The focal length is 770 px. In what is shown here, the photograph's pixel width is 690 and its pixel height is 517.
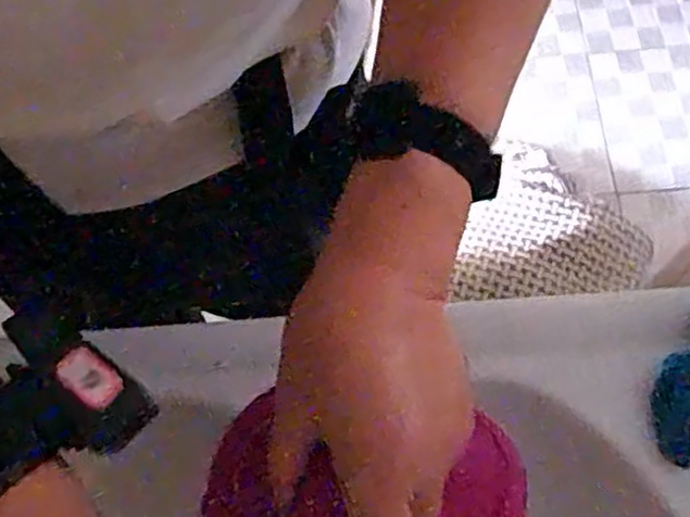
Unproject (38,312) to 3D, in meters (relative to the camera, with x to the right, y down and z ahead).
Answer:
(-0.154, 0.026, 0.395)

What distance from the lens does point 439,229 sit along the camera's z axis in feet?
1.099

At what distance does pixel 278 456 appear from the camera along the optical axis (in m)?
0.344

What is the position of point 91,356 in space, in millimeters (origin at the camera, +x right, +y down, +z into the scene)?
(-107, 41, 333)

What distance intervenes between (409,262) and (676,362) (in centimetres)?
24.0

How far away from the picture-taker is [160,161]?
1.324 ft

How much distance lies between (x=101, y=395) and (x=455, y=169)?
176mm

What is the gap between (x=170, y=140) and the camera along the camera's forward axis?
39.4 centimetres

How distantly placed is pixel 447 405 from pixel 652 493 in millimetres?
210

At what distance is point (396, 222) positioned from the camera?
330mm

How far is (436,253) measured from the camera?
33.6 cm

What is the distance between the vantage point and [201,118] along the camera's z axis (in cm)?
39.4

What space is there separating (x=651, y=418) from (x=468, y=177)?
23.7cm

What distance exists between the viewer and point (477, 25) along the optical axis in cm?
35.2

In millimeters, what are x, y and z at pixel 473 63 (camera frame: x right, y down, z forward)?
(61, -93, 360)

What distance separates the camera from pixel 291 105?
1.391 ft
